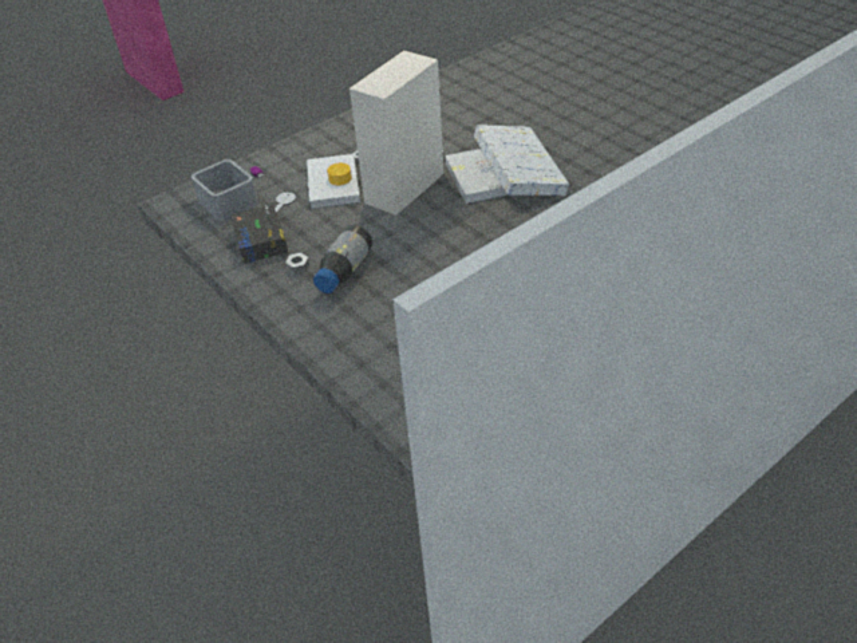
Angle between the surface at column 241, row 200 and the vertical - 0°
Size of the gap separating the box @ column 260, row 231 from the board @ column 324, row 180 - 5.3 centimetres
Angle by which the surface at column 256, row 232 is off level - 0°
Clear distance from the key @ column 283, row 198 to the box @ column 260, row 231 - 1.0 centimetres
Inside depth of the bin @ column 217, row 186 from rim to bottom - 4.1 centimetres
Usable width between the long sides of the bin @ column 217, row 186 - 5.9 centimetres
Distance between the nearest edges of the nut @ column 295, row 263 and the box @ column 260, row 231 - 2.3 centimetres
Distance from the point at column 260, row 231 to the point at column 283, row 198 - 11.2 centimetres
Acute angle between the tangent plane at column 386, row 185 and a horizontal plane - 90°
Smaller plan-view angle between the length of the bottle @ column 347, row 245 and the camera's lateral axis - 67°
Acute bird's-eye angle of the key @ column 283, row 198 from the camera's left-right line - 68°
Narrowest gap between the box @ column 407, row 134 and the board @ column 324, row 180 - 0.9 centimetres
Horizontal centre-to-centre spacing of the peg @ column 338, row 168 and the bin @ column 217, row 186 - 16.9 centimetres
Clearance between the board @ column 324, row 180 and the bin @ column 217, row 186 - 7.7 centimetres
